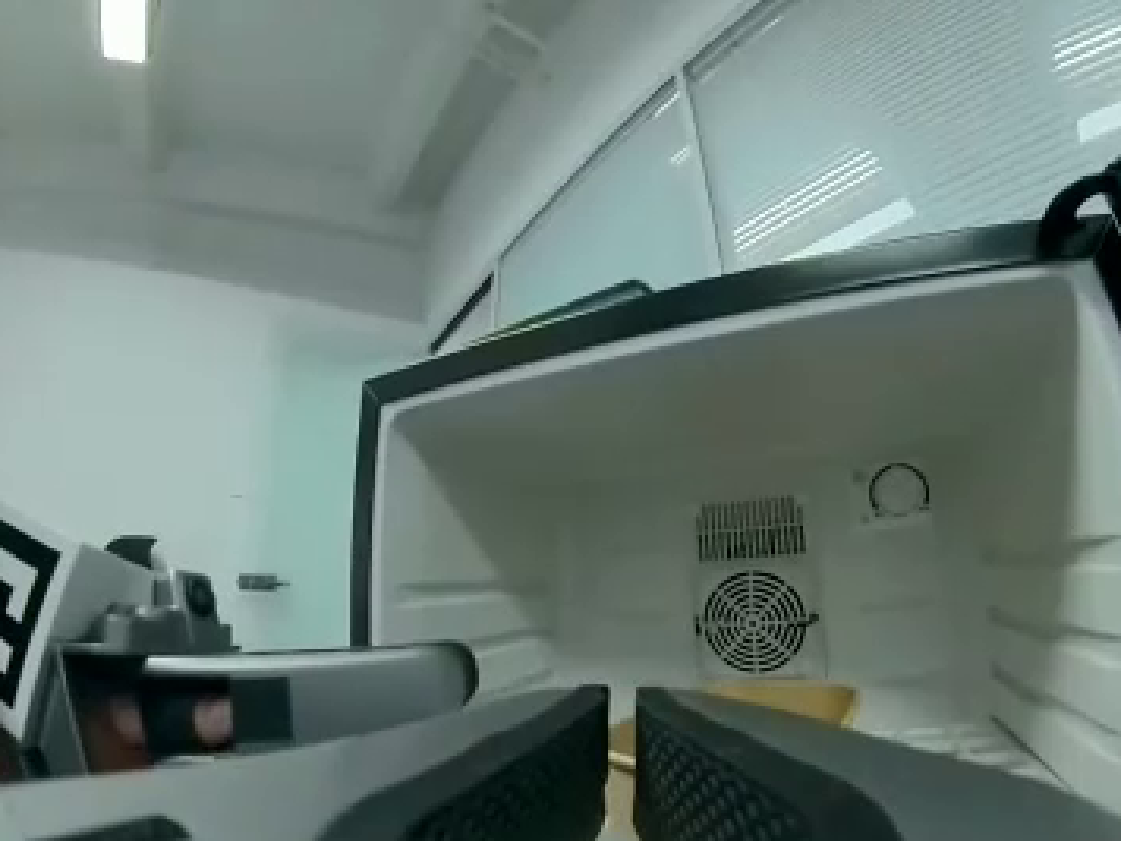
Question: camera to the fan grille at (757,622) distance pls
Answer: The depth is 35.3 cm.

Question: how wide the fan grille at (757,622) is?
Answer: 8.2 cm, roughly.

